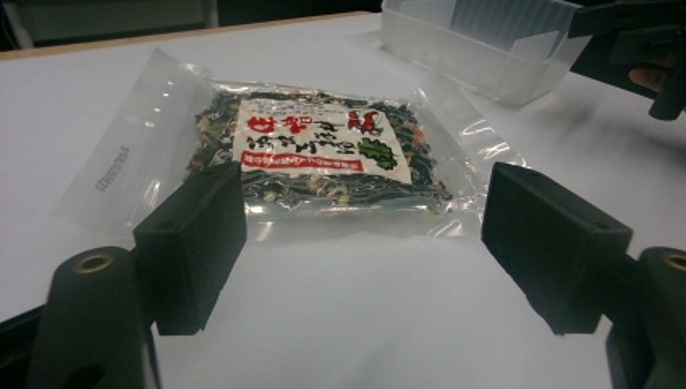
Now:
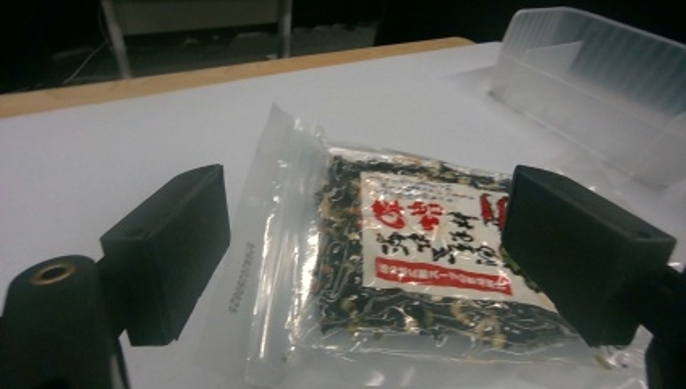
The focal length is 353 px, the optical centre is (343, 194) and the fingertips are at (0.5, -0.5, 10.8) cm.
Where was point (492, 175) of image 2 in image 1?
[366, 99]
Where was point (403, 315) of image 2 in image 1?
[262, 189]
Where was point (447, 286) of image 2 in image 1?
[305, 167]
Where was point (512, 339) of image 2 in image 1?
[356, 197]
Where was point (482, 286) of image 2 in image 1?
[337, 166]
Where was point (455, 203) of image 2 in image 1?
[325, 116]
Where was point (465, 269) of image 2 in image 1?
[323, 157]
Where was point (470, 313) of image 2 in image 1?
[322, 183]
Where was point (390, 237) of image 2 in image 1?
[259, 139]
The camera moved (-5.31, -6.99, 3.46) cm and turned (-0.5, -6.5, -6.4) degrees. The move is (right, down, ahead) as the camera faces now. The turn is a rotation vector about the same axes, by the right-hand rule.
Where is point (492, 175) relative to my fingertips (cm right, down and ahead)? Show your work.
Match in image 1: (366, 99)
Lens distortion: small
With the camera's turn undone = (366, 99) rotated by (0.5, 6.5, 6.4) degrees = (418, 100)
Shift in y = 100 - 175 = -75 px
Pixels from centre = 100 - 194 = -94 px
Depth = (focal length * move down - pixels from centre * move ahead) / shift = (353 * (-6.99) - (-94) * 3.46) / (-75) = (-2467.47 - (-325.24)) / (-75) = -2142.23 / (-75) = 28.6 cm
Right of the camera = (x - centre x) * depth / focal length = (492 - 343) * 28.6 / 353 = 12.1 cm
Down from the camera = (y - centre y) * depth / focal length = (175 - 194) * 28.6 / 353 = -1.5 cm
Offset = (right, down, depth) - fingertips = (12.1, -1.5, 28.6) - (0.5, -0.5, 10.8) = (11.6, -1.0, 17.8) cm
Is that point where the fingertips would close? no
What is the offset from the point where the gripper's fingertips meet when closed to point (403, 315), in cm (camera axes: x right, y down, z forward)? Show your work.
Match in image 1: (262, 189)
Lens distortion: small
With the camera's turn undone = (262, 189) rotated by (0.5, 6.5, 6.4) degrees = (304, 179)
Shift in y = 179 - 315 = -136 px
Pixels from centre = 179 - 194 = -15 px
Depth = (focal length * move down - pixels from centre * move ahead) / shift = (353 * (-6.99) - (-15) * 3.46) / (-136) = (-2467.47 - (-51.9)) / (-136) = -2415.57 / (-136) = 17.8 cm
Right of the camera = (x - centre x) * depth / focal length = (403 - 343) * 17.8 / 353 = 3.0 cm
Down from the camera = (y - centre y) * depth / focal length = (315 - 194) * 17.8 / 353 = 6.1 cm
Offset = (right, down, depth) - fingertips = (3.0, 6.1, 17.8) - (0.5, -0.5, 10.8) = (2.5, 6.6, 7.0) cm
Is that point where the fingertips would close? no
